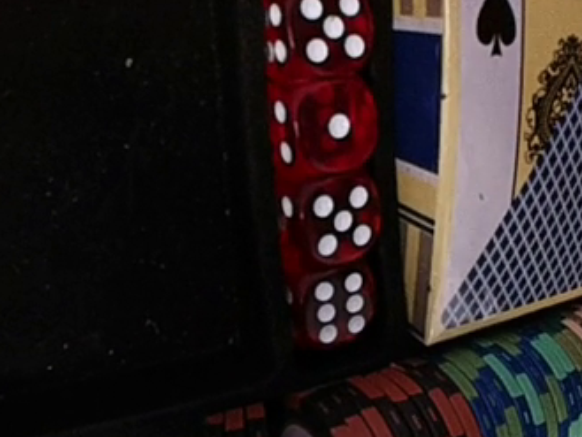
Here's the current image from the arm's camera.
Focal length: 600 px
Prompt: What's the distance to the surface at (126, 294) from the camera position? Tell me briefly.
Response: 104 mm.

Prompt: Need depth of the surface at (200, 18) from the camera. Tell me briefly.
Response: It's roughly 98 mm from the lens.

Prompt: Is the surface at (144, 110) nearer to the camera than the surface at (531, 280), or the other way round? Tell me briefly.
Response: Looks like the surface at (144, 110).

Prompt: What's nearer the camera in this picture, the surface at (245, 105) or the surface at (551, 229)? Tell me briefly.
Response: The surface at (245, 105), it seems.

Prompt: How far does the camera sit from the surface at (490, 82)? Tell me briefly.
Response: Somewhere near 100 mm.

